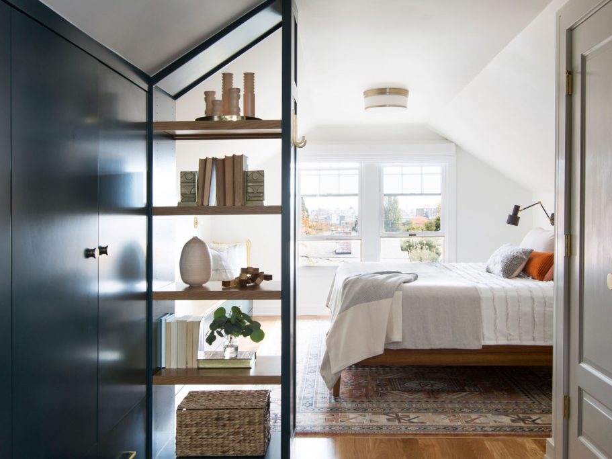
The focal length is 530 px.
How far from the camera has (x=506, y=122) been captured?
4901 millimetres

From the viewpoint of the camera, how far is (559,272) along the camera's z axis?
2.49 metres

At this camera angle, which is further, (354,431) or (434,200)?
(434,200)

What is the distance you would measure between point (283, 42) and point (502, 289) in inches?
91.3

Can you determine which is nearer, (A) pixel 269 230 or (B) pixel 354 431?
(B) pixel 354 431

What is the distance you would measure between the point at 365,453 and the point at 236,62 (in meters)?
2.43

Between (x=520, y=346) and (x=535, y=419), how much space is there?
0.54 m

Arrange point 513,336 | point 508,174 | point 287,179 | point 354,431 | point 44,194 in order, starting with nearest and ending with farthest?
point 44,194
point 287,179
point 354,431
point 513,336
point 508,174

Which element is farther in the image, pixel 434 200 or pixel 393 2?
pixel 434 200

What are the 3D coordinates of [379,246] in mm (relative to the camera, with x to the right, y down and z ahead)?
(951, 218, 6898)

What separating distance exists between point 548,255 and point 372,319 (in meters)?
1.64

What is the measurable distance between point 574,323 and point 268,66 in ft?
8.02

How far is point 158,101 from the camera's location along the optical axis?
265 cm

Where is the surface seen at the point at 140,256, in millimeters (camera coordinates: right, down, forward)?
(-776, 126, 2487)

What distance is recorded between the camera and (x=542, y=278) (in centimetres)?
413

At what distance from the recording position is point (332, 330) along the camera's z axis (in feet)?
12.1

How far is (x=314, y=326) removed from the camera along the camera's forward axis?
604cm

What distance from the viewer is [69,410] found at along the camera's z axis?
1.80 metres

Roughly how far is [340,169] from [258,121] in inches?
177

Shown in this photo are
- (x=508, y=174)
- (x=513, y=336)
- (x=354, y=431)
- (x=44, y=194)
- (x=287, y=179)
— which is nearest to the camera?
(x=44, y=194)

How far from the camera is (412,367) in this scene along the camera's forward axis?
4429 millimetres

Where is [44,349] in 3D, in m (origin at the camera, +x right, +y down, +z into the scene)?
(-0.80, 0.37, 1.63)

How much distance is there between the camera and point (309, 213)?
698cm
